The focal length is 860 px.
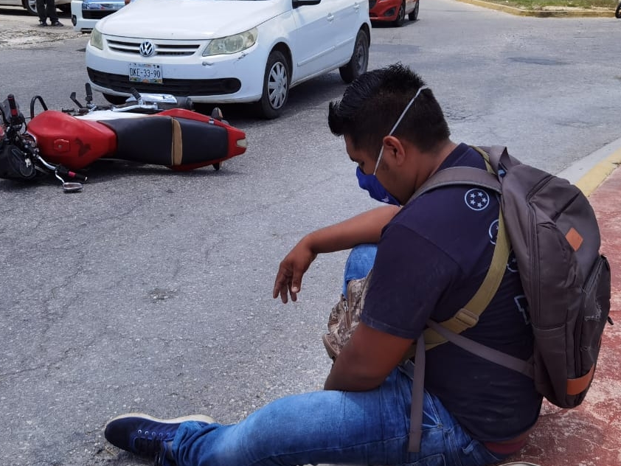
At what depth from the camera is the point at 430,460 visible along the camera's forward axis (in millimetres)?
2545

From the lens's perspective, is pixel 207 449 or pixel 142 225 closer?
pixel 207 449

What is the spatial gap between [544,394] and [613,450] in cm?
53

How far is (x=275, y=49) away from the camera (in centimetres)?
845

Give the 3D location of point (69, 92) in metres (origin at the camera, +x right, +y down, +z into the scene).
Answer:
(-2.66, -1.55, 9.46)

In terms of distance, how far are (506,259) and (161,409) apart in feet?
5.09

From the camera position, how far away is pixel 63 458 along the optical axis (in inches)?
115

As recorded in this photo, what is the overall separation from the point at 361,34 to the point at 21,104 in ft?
14.4

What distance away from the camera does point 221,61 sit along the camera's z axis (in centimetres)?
773

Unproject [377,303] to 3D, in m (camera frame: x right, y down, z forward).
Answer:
(0.17, 0.18, 2.22)

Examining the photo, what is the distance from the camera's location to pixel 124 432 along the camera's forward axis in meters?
2.89

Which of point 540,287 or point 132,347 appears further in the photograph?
point 132,347

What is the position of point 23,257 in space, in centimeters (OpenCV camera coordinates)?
(-157, 14, 468)

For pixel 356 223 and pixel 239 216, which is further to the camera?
pixel 239 216

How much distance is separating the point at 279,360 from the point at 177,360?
1.41 ft

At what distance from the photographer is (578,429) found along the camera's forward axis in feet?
9.58

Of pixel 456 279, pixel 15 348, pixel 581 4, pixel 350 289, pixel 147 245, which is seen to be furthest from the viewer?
pixel 581 4

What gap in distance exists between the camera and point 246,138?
7721 mm

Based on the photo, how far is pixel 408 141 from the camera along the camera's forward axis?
2.38 meters

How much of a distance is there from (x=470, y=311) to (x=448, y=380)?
253 millimetres

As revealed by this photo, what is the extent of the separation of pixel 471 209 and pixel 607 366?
150 cm

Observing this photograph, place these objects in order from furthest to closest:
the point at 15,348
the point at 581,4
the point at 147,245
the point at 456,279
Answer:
the point at 581,4 → the point at 147,245 → the point at 15,348 → the point at 456,279

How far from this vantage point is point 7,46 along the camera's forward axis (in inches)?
559
